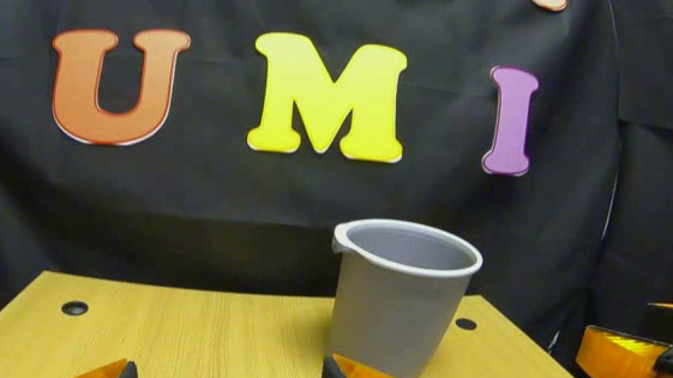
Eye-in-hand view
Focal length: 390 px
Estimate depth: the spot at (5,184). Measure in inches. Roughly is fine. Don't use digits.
twenty-six inches
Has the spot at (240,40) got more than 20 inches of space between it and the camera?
yes
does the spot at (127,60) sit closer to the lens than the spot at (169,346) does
no
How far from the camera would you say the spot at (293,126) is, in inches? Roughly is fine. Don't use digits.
thirty-two inches
